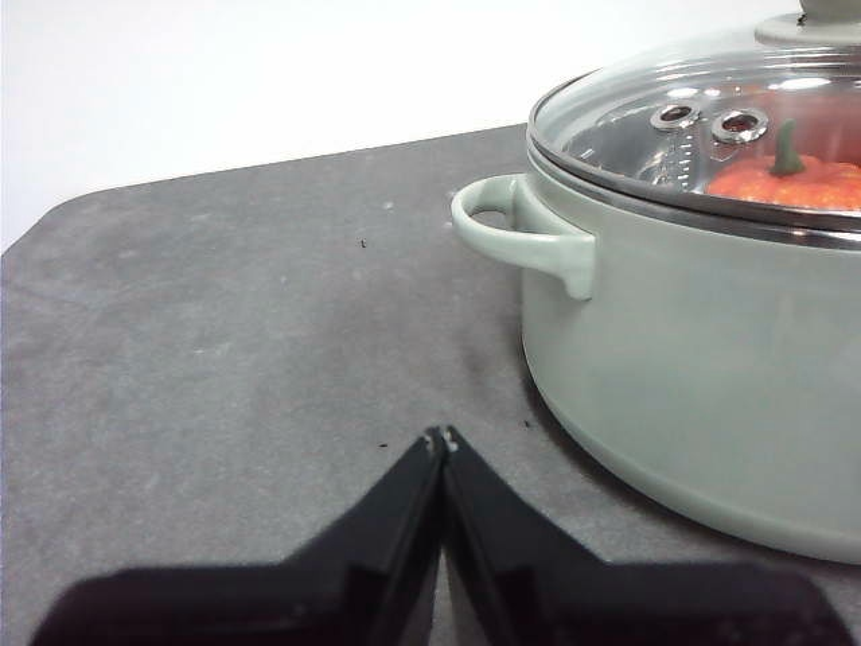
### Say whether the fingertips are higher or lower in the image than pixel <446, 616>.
The fingertips are higher in the image.

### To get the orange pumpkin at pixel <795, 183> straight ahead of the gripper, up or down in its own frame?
You'd move up.

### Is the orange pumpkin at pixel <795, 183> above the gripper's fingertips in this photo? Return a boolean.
True.

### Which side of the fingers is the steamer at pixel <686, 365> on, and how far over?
From here, 7.7 cm to the right.

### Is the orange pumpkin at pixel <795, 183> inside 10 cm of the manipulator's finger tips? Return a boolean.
false

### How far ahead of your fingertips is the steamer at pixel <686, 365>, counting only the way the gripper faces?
Roughly 6.0 cm ahead of the tips.

